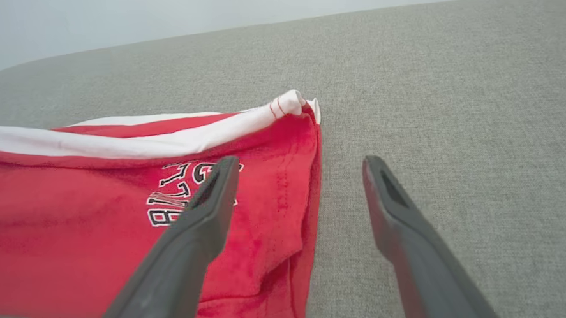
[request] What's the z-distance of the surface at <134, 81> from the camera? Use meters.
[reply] Depth: 0.324 m.
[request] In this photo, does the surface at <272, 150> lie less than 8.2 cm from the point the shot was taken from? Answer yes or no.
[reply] No
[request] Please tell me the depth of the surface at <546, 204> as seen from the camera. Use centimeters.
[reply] That's 14.5 cm.
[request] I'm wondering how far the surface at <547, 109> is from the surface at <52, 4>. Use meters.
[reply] It comes to 0.815 m.
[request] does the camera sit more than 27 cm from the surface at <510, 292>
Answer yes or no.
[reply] No
